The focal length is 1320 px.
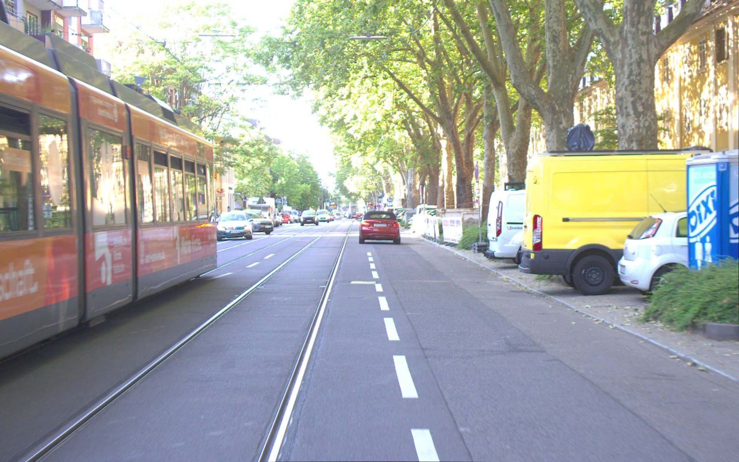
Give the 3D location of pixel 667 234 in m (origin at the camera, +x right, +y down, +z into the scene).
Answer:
(4.71, 0.13, 20.65)

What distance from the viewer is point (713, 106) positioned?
214 feet

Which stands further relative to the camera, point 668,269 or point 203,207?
point 203,207

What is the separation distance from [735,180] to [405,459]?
11633 mm

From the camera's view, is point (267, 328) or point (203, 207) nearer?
point (267, 328)

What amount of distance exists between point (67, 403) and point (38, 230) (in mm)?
2151

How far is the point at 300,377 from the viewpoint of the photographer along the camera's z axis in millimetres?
12102

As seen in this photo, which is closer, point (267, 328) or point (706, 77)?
point (267, 328)

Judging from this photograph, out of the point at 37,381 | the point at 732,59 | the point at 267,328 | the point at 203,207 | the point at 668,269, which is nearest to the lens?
the point at 37,381

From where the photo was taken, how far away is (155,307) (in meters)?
20.9

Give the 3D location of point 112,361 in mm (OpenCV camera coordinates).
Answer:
(-2622, 1387, 13611)

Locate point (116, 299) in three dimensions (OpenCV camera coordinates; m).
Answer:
(-2.96, 0.86, 15.52)

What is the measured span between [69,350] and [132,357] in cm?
111

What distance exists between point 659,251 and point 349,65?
154 ft

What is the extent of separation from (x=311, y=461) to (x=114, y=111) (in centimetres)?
874

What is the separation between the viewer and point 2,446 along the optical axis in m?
8.72

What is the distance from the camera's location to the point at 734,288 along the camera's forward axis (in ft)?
50.2

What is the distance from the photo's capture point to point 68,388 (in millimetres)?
11472

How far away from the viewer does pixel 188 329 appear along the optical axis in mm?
16922

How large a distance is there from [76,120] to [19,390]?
343 centimetres

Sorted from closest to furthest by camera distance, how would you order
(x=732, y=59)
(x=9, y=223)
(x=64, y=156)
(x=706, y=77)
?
1. (x=9, y=223)
2. (x=64, y=156)
3. (x=732, y=59)
4. (x=706, y=77)

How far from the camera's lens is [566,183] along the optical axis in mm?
23155

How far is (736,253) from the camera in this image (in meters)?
18.6
